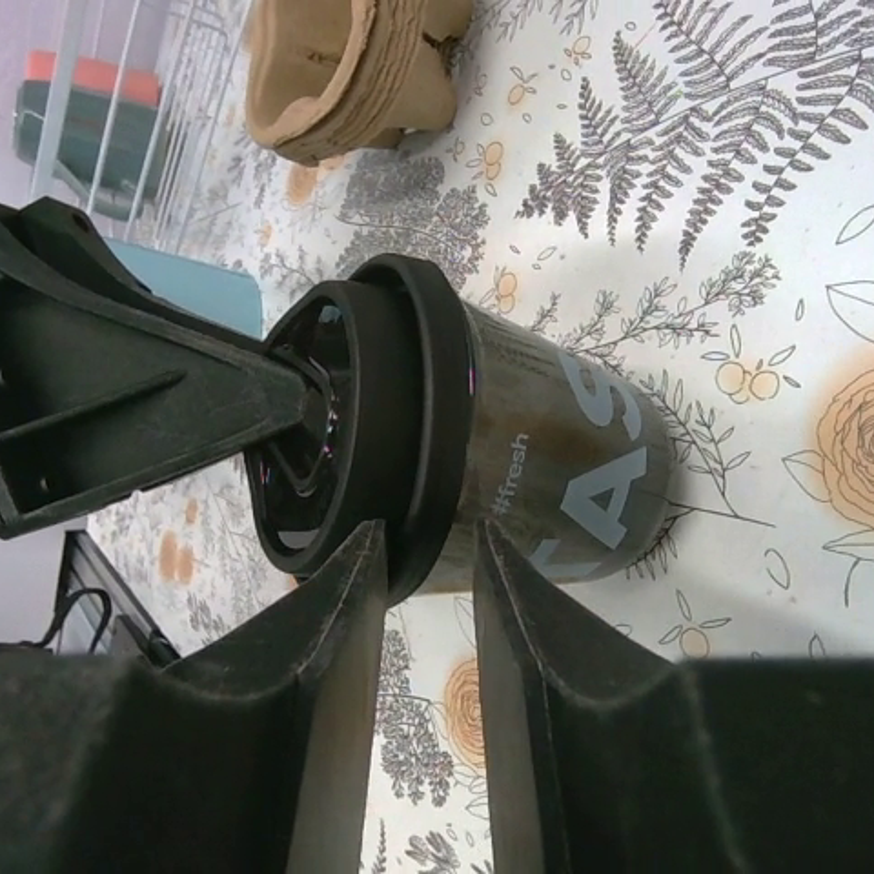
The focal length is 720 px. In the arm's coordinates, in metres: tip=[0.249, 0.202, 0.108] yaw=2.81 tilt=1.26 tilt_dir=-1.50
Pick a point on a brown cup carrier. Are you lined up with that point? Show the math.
Brown cup carrier: at (348, 73)
Spot straight below the gripper: (431, 537)
Gap right in the picture ≈ -0.086 m
Gap up in the picture ≈ 0.178 m
Picture right, in the arm's axes = (cos(yaw), sin(yaw)) = (cos(2.81), sin(2.81)) = (-0.946, 0.326)
Picture up, in the arm's axes = (-sin(yaw), cos(yaw)) = (-0.326, -0.946)
Move = gap right · picture right + gap up · picture up = -0.086 · (-0.946, 0.326) + 0.178 · (-0.326, -0.946) = (0.023, -0.196) m
Goal = tip + move = (0.249, 0.202) + (0.023, -0.196) = (0.272, 0.006) m
Length of the move = √(0.023² + (-0.196)²) = 0.197 m
Lined up (within 0.02 m)? 0.197 ≥ 0.02, so no
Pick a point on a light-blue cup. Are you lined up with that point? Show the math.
Light-blue cup: at (223, 295)
Spot straight below the gripper: (431, 537)
Gap right in the picture ≈ -0.296 m
Gap up in the picture ≈ 0.169 m
Picture right, in the arm's axes = (cos(yaw), sin(yaw)) = (cos(2.81), sin(2.81)) = (-0.946, 0.326)
Picture up, in the arm's axes = (-sin(yaw), cos(yaw)) = (-0.326, -0.946)
Move = gap right · picture right + gap up · picture up = -0.296 · (-0.946, 0.326) + 0.169 · (-0.326, -0.946) = (0.225, -0.256) m
Goal = tip + move = (0.249, 0.202) + (0.225, -0.256) = (0.474, -0.054) m
Length of the move = √(0.225² + (-0.256)²) = 0.341 m
Lined up (within 0.02 m)? 0.341 ≥ 0.02, so no
